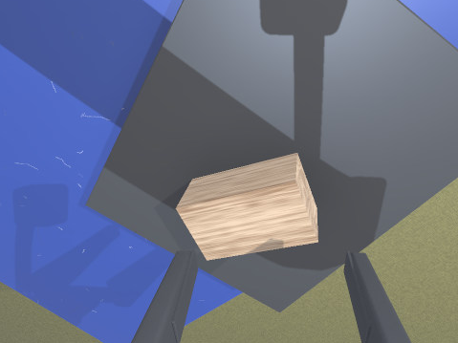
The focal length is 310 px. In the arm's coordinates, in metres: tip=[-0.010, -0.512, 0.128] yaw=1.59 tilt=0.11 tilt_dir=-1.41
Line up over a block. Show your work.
Block: pixel (250, 208)
Going straight down, the gripper lands at: (277, 204)
Error right in the picture ≈ -0.015 m
Error up in the picture ≈ -0.005 m
Picture right, in the arm's axes = (cos(yaw), sin(yaw)) = (cos(1.59), sin(1.59)) = (-0.019, 1.000)
Picture up, in the arm's axes = (-sin(yaw), cos(yaw)) = (-1.000, -0.019)
Move = error right * picture right + error up * picture up = -0.015 * (-0.019, 1.000) + (-0.005) * (-1.000, -0.019) = (0.005, -0.015) m
Target = tip + move = (-0.010, -0.512) + (0.005, -0.015) = (-0.005, -0.527) m
Distance to move = sqrt(0.005^2 + (-0.015)^2) = 0.016 m
Lined up to begin with (within 0.02 m)? 0.016 < 0.02, so yes
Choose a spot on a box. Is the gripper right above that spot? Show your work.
Box: pixel (305, 89)
Going straight down, the gripper lands at: (277, 204)
Error right in the picture ≈ 0.011 m
Error up in the picture ≈ 0.056 m
Picture right, in the arm's axes = (cos(yaw), sin(yaw)) = (cos(1.59), sin(1.59)) = (-0.019, 1.000)
Picture up, in the arm's axes = (-sin(yaw), cos(yaw)) = (-1.000, -0.019)
Move = error right * picture right + error up * picture up = 0.011 * (-0.019, 1.000) + 0.056 * (-1.000, -0.019) = (-0.056, 0.010) m
Target = tip + move = (-0.010, -0.512) + (-0.056, 0.010) = (-0.066, -0.502) m
Distance to move = sqrt((-0.056)^2 + 0.010^2) = 0.057 m
Lined up (within 0.02 m)? 0.057 >= 0.02, so no
